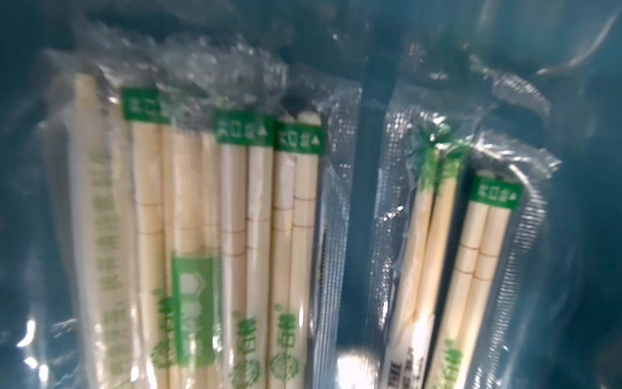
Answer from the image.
[request] Report the depth value at the point at (8,116). No need to be exact.
[reply] 94 millimetres.
[request] What's the depth to the point at (355,139)? No need to be exact.
[reply] 89 millimetres.
[request] So how far away from us is the point at (171,283) in this picture? No need to be exact.
[reply] 102 millimetres.
[request] quick q: the point at (256,113) under 50 millimetres from the cam?
[reply] No.
[request] distance camera the point at (313,77)
No need to be exact.
[reply] 86 millimetres.
[request] What's the distance between the point at (171,283) and the point at (246,46)? No need to be exact.
[reply] 60 millimetres.
